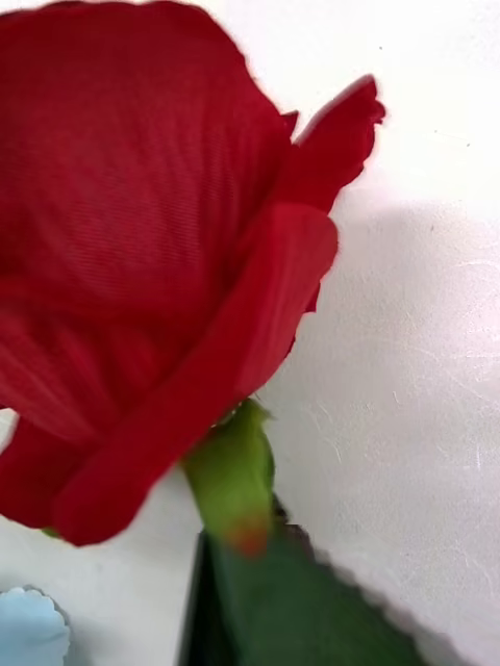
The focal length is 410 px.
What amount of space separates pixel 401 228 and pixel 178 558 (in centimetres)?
11.0

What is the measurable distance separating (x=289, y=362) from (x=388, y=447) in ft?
0.112

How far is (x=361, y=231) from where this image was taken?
10.3cm

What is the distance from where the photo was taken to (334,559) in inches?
4.40

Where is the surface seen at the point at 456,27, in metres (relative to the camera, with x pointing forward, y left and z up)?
(0.095, -0.050, 0.072)

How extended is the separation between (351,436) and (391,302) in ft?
0.120

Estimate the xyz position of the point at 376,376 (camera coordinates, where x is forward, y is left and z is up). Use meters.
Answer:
(0.105, -0.034, -0.011)

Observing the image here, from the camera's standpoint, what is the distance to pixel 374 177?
10.1 cm

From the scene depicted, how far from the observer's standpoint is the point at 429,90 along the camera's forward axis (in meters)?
0.097

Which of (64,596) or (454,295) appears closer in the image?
(454,295)

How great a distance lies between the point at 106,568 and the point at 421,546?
9.1 cm

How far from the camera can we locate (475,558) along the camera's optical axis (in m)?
0.105

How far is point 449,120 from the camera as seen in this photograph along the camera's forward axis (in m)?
0.097

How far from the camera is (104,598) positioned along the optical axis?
125 mm

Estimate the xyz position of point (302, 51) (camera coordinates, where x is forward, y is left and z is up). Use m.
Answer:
(0.101, -0.014, 0.071)

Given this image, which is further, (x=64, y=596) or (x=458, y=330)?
(x=64, y=596)

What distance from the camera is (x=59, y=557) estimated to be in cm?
12.6

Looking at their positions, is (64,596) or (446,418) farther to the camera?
(64,596)

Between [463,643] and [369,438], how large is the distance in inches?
2.38

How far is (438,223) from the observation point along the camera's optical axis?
3.93 inches
